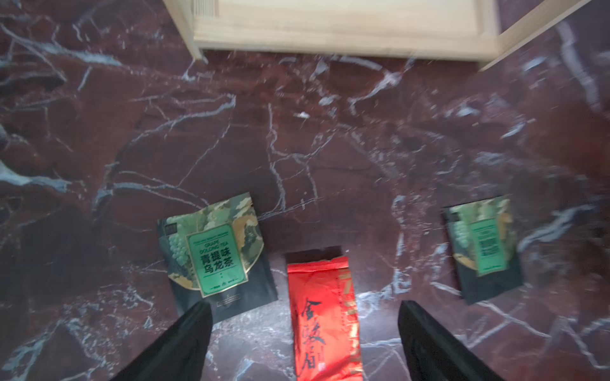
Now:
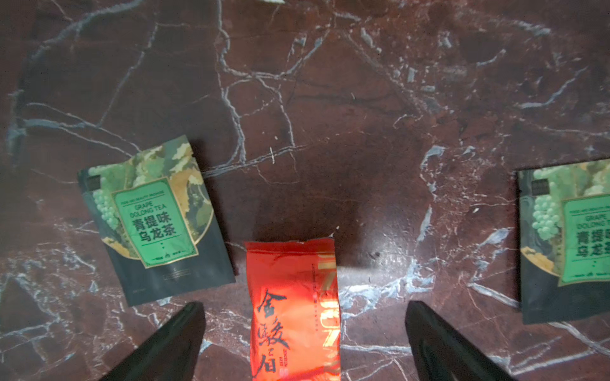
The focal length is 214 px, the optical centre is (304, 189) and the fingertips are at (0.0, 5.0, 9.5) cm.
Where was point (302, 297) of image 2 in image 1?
[331, 301]
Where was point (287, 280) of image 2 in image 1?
[320, 289]
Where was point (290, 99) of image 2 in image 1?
[313, 169]
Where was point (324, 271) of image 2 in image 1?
[344, 280]
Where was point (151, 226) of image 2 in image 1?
[215, 260]
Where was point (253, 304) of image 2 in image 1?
[297, 312]
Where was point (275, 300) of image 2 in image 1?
[313, 305]
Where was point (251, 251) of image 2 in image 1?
[292, 271]
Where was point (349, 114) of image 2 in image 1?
[349, 178]
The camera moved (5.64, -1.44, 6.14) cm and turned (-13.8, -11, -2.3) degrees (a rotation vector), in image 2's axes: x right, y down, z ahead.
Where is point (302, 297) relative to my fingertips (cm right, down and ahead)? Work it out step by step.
In image 1: (331, 301)
Lens distortion: small
With the camera's turn undone = (331, 301) rotated by (13.8, 11, 2.3) degrees = (367, 246)
Disparity in x = 367 - 302 = 65 px
Pixels from centre = 367 - 304 = 63 px
Depth = (focal length × move right - pixels from centre × move ahead) / disparity = (214 × 5.64 - 63 × 6.14) / 65 = (1206.96 - 386.82) / 65 = 820.14 / 65 = 12.6 cm
Right of the camera ≈ -0.1 cm
Down from the camera ≈ 6.0 cm
Offset = (right, down, depth) - fingertips = (-0.1, 6.0, 12.6) - (0.0, 5.0, 9.5) = (-0.1, 1.0, 3.1) cm
Would the fingertips close on that exact spot? no
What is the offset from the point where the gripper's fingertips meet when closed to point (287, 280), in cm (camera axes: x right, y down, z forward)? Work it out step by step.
In image 1: (320, 289)
Lens distortion: small
With the camera's turn undone = (320, 289) rotated by (13.8, 11, 2.3) degrees = (357, 235)
Disparity in x = 357 - 287 = 70 px
Pixels from centre = 357 - 304 = 53 px
Depth = (focal length × move right - pixels from centre × move ahead) / disparity = (214 × 5.64 - 53 × 6.14) / 70 = (1206.96 - 325.42) / 70 = 881.54 / 70 = 12.6 cm
Right of the camera ≈ -1.0 cm
Down from the camera ≈ 5.0 cm
Offset = (right, down, depth) - fingertips = (-1.0, 5.0, 12.6) - (0.0, 5.0, 9.5) = (-1.0, 0.0, 3.1) cm
Would the fingertips close on that exact spot? no
